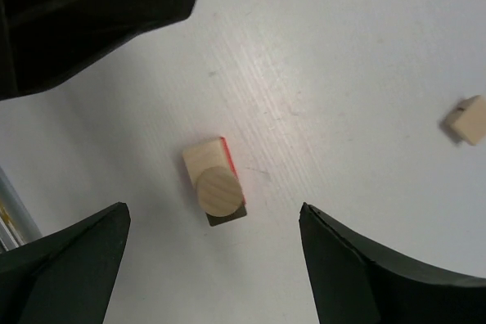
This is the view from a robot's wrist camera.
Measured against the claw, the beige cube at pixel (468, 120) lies right.
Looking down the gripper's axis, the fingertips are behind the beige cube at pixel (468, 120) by 13.2 cm.
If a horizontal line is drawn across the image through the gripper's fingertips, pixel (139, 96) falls above it.
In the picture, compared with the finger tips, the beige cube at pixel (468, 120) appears higher.
